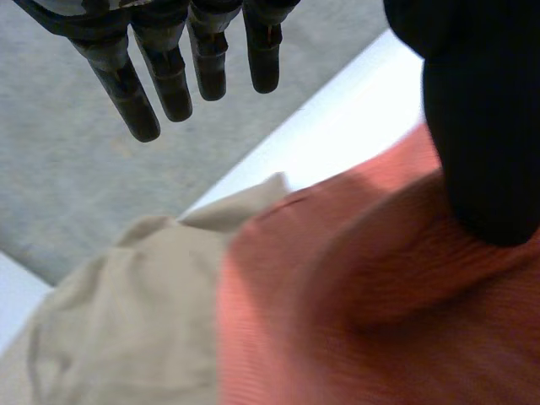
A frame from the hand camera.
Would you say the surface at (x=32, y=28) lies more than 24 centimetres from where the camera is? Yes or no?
yes
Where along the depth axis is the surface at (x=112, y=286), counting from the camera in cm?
about 24.6 centimetres
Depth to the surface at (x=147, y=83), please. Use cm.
about 52.5 centimetres
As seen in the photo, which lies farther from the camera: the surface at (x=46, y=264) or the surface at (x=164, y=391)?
the surface at (x=46, y=264)
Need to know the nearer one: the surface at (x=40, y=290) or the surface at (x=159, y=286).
the surface at (x=159, y=286)
